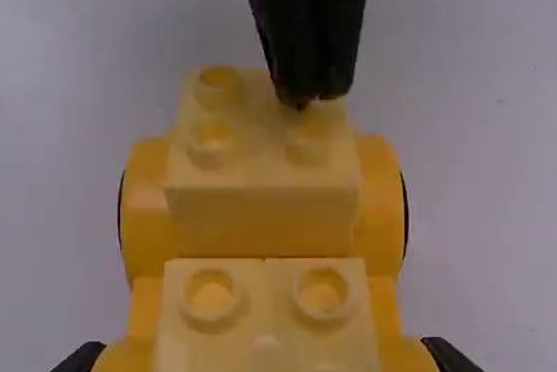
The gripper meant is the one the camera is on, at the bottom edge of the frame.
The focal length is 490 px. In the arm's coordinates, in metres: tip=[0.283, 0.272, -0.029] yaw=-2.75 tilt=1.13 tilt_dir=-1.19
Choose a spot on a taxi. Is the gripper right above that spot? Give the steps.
Taxi: at (265, 315)
Spot straight below the gripper: (270, 368)
Error right in the picture ~ -0.001 m
Error up in the picture ~ -0.002 m
Picture right, in the arm's axes = (cos(yaw), sin(yaw)) = (cos(-2.75), sin(-2.75)) = (-0.924, -0.382)
Picture up, in the arm's axes = (-sin(yaw), cos(yaw)) = (0.382, -0.924)
Move = error right * picture right + error up * picture up = -0.001 * (-0.924, -0.382) + (-0.002) * (0.382, -0.924) = (0.000, 0.002) m
Goal = tip + move = (0.283, 0.272) + (0.000, 0.002) = (0.283, 0.274) m
Length of the move = sqrt(0.000**2 + 0.002**2) = 0.002 m
Lined up (within 0.02 m)? 0.002 < 0.02, so yes
